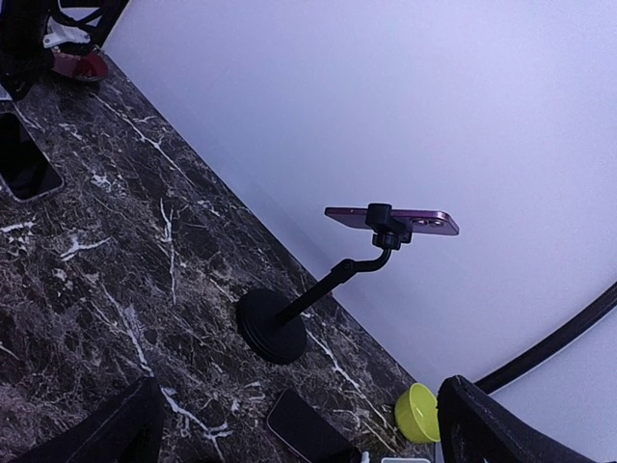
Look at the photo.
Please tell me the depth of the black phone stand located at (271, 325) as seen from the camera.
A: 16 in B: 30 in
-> A
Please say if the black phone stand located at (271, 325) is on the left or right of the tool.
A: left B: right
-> A
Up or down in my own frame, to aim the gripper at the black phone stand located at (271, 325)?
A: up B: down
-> B
